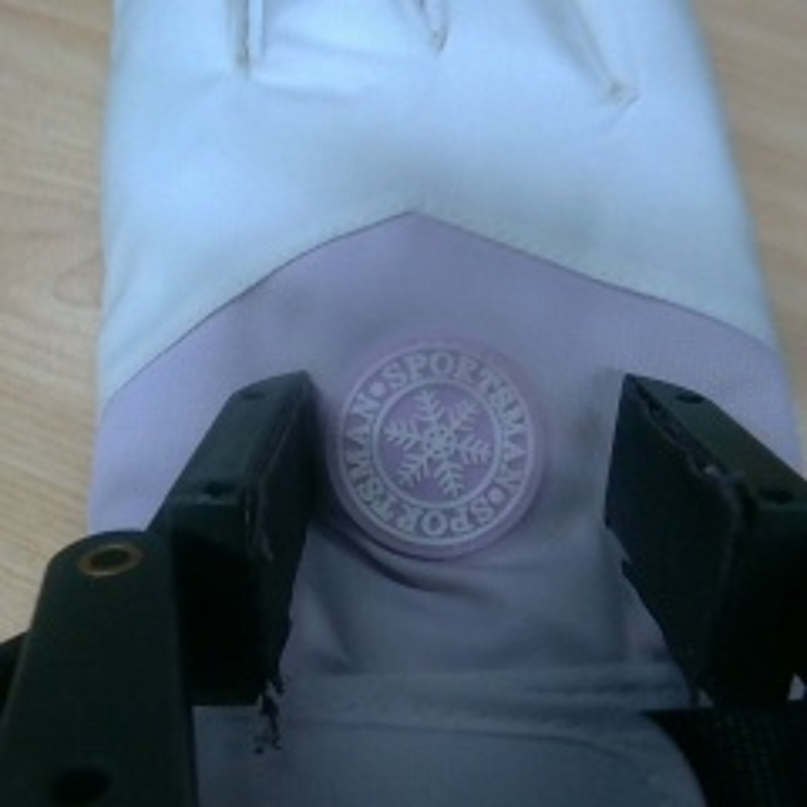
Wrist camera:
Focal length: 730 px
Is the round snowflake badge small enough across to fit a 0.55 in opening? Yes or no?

no

